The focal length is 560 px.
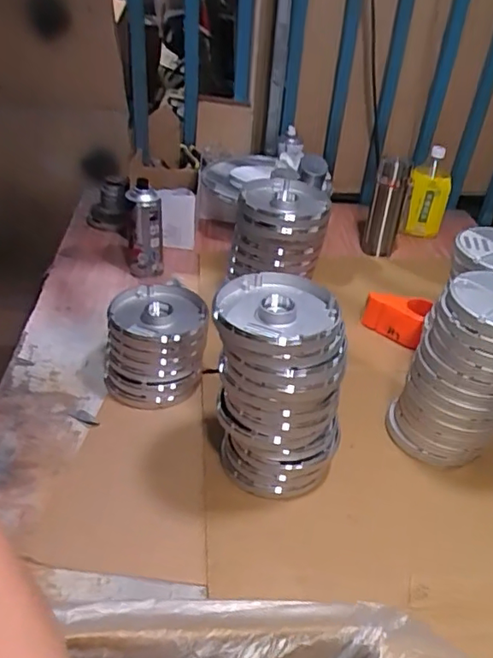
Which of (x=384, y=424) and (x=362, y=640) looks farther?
(x=384, y=424)

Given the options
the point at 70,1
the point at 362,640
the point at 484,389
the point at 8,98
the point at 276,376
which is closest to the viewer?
the point at 362,640

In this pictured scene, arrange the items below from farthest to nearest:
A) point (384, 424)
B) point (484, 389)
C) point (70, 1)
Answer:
point (70, 1)
point (384, 424)
point (484, 389)

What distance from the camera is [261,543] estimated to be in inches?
23.68

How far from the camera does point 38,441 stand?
72.5 cm

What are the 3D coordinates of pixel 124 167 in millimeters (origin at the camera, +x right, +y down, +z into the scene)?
(-261, -344, 1261)

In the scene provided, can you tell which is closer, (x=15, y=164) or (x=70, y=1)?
(x=70, y=1)

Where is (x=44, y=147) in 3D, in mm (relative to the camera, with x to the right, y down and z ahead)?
(-439, -392, 1297)

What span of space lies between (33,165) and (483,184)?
1.335m

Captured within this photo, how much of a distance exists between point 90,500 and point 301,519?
9.78 inches

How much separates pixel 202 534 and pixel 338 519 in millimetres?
162

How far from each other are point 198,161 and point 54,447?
0.735m

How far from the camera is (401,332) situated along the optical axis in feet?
3.008

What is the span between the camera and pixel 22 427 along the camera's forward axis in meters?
0.737

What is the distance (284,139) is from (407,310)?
534 millimetres

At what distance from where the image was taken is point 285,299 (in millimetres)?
611

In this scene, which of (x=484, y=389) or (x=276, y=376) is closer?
(x=276, y=376)

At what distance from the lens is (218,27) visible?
1.252 metres

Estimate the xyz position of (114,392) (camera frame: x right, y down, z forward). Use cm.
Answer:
(-18.4, 9.0, 78.8)

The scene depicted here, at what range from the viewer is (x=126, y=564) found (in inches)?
22.64

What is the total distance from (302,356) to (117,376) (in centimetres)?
32.8

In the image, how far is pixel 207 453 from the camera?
0.710 meters

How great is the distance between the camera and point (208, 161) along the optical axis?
1216 millimetres
